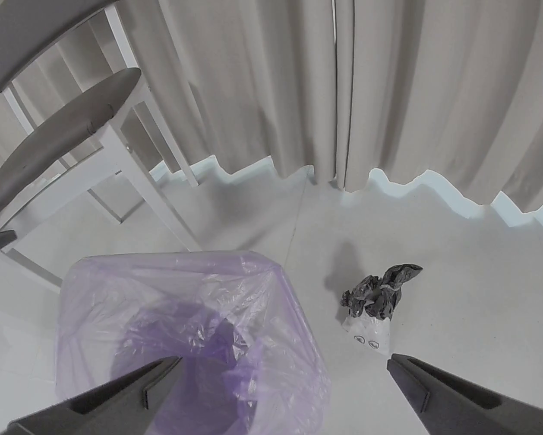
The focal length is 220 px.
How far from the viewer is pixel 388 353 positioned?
0.352 m

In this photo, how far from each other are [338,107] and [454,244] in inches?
17.92

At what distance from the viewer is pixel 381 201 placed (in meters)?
0.610

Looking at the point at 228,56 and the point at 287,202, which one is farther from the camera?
the point at 287,202

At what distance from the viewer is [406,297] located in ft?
1.411

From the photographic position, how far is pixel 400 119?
47.9 cm

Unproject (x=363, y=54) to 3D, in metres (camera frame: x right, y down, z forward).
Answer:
(0.164, -0.309, 0.354)

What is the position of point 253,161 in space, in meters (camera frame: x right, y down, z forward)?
(-0.062, -0.190, 0.767)

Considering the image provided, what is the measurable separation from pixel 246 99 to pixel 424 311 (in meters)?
0.703

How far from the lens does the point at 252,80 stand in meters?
0.573

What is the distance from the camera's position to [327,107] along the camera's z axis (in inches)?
18.91

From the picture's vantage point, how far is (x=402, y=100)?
17.65 inches

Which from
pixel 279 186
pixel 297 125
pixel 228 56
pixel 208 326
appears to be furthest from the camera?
pixel 279 186

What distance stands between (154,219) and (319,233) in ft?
1.831

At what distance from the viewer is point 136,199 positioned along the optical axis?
0.834 meters

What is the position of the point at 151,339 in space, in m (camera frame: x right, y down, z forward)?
(-0.170, 0.163, 0.261)

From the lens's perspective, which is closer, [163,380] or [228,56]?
[163,380]

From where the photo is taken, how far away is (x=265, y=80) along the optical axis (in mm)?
475

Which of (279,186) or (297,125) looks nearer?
(297,125)

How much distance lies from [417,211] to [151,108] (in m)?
0.792

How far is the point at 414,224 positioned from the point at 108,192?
1.223m

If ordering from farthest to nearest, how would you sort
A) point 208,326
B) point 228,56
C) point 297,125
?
point 297,125 → point 228,56 → point 208,326

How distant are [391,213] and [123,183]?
109.2 centimetres
